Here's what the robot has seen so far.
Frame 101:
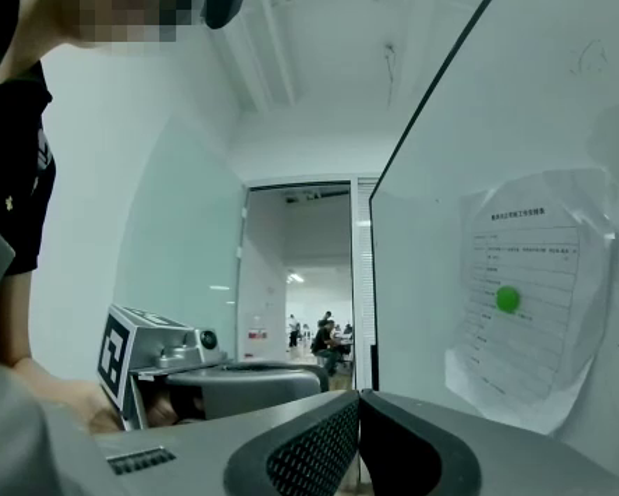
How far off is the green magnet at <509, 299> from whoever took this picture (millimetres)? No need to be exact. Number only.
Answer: 159
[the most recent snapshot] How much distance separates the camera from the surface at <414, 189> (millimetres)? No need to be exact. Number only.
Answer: 427
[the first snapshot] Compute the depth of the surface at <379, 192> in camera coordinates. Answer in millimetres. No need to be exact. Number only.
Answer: 682
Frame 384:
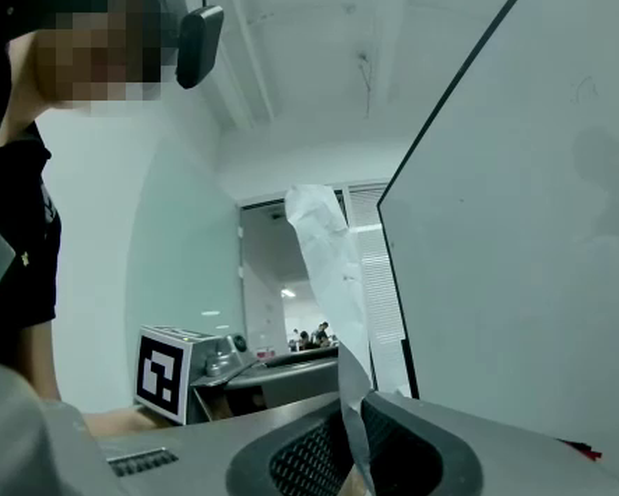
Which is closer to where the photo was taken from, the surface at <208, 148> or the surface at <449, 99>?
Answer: surface at <449, 99>
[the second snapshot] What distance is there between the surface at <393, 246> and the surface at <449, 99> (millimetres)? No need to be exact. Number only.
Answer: 485
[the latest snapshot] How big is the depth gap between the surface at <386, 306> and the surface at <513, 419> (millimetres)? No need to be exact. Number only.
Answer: 1136
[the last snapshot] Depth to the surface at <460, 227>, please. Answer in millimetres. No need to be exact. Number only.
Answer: 380
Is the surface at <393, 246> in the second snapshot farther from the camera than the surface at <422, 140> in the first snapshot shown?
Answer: yes
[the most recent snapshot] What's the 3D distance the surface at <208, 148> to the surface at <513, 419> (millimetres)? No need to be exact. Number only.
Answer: 2459
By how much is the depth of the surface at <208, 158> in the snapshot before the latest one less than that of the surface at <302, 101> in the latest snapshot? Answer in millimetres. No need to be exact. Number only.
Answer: 701
